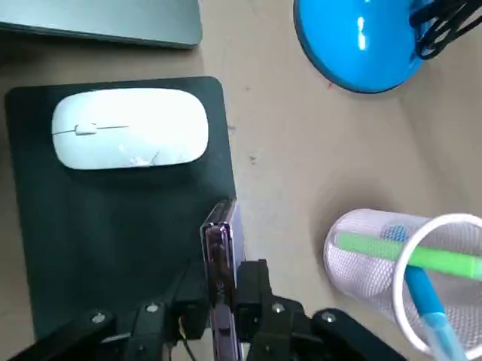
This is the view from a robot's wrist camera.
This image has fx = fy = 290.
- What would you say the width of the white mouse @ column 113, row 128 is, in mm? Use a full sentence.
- The white mouse @ column 113, row 128 is roughly 56mm across.
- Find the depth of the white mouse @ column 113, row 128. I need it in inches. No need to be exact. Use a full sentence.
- The estimated depth of the white mouse @ column 113, row 128 from the camera is 8in.
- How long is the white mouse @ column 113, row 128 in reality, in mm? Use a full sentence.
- The longest side of the white mouse @ column 113, row 128 is approximately 111mm.
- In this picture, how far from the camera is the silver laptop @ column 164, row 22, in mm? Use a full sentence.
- Seen from the camera, the silver laptop @ column 164, row 22 lies at a depth of 206mm.
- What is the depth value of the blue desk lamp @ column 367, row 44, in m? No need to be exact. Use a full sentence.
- From the lens, the blue desk lamp @ column 367, row 44 is about 0.27m away.
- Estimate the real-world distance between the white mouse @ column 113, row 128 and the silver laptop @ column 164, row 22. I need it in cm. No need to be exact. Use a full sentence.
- distance from the white mouse @ column 113, row 128 to the silver laptop @ column 164, row 22 is roughly 8cm
